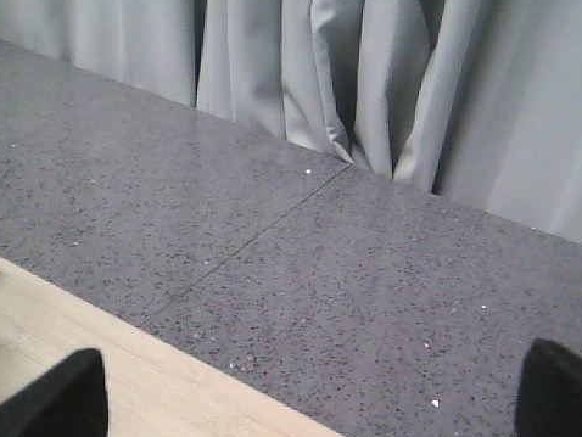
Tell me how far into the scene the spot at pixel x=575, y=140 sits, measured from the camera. Looking through the camera, the spot at pixel x=575, y=140 is about 49.9 cm away.
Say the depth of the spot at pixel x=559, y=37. From the viewpoint of this photo, the spot at pixel x=559, y=37 is 48.8 cm away.
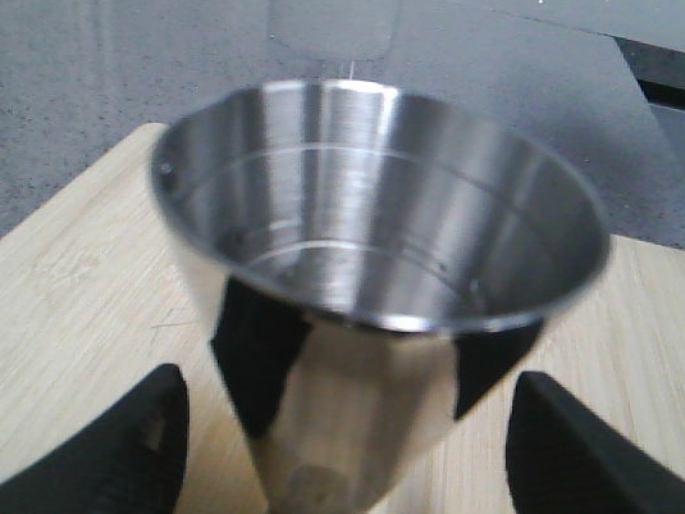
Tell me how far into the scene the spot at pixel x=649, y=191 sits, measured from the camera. Looking through the camera, the spot at pixel x=649, y=191 is about 37.5 cm away.
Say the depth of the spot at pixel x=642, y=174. From the viewpoint of this photo, the spot at pixel x=642, y=174 is 39.2 cm away.
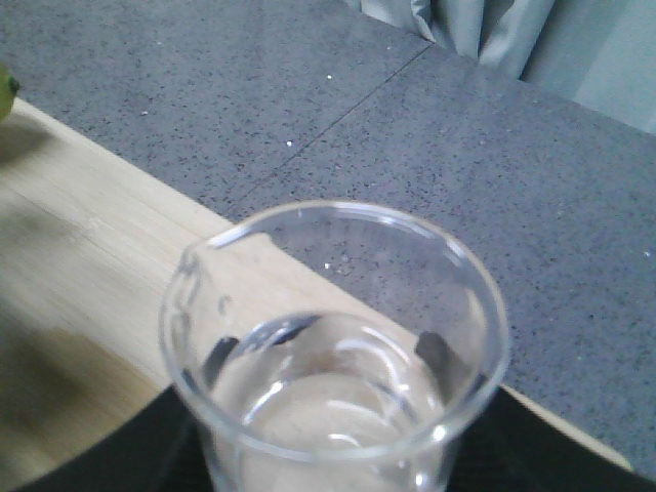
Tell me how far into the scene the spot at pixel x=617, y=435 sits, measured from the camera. Looking through the camera, the spot at pixel x=617, y=435 is about 22.2 cm away.
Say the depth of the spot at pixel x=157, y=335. From the viewpoint of this photo, the spot at pixel x=157, y=335 is 19.4 cm away.
